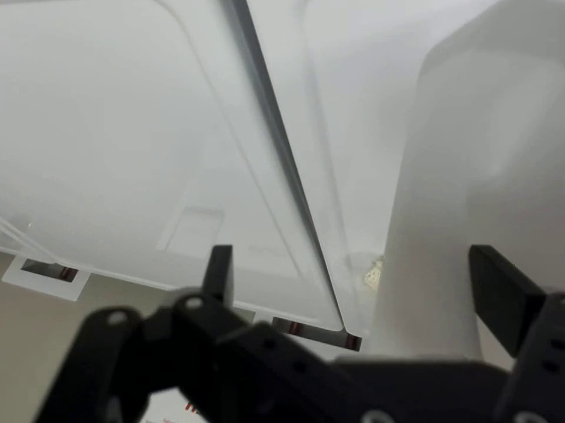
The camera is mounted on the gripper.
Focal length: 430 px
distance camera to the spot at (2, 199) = 71.8 cm
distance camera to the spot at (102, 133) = 42.7 cm
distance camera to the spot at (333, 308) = 66.7 cm
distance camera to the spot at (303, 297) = 66.6 cm
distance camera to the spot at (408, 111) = 28.4 cm
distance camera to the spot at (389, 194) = 36.6 cm
